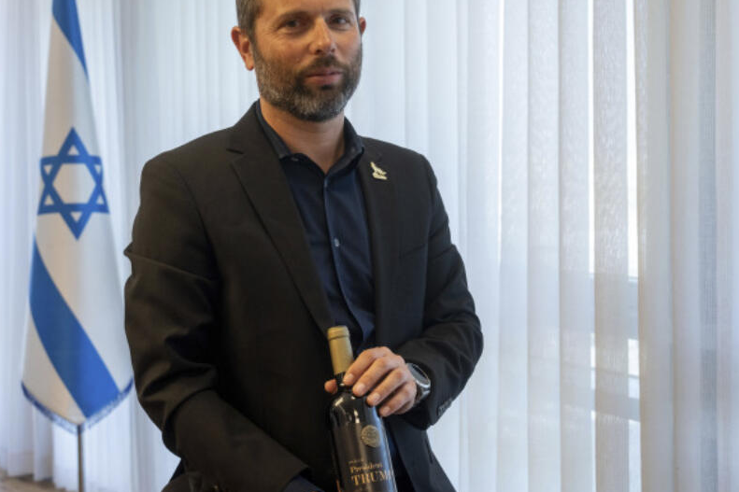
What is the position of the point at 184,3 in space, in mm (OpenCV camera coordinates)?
(-768, -1010, 3937)

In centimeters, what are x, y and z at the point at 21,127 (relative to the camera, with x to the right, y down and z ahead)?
(-193, -66, 529)

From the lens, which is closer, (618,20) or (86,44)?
(618,20)

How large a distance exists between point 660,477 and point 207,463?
1.14m

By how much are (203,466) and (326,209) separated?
49cm

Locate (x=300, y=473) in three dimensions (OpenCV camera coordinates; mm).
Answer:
(-106, 350, 1446)

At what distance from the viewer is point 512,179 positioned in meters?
2.50

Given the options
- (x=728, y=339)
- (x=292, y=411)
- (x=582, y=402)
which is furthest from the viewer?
(x=582, y=402)

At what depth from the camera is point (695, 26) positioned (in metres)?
2.01

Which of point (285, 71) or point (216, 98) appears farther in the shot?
point (216, 98)

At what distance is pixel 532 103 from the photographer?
2.39m

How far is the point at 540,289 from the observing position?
2.42 m

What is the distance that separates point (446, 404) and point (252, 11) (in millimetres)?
760

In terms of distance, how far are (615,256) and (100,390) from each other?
247 cm

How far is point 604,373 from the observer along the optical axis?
2.24 meters

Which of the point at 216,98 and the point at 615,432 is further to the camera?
the point at 216,98

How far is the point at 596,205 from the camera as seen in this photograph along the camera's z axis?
223 centimetres

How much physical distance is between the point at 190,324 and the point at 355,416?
34 centimetres

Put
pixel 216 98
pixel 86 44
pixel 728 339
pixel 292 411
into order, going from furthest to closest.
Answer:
pixel 86 44 → pixel 216 98 → pixel 728 339 → pixel 292 411

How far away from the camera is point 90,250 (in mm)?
3949

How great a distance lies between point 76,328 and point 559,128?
240 cm

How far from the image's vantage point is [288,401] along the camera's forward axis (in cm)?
156

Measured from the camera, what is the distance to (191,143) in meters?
1.68
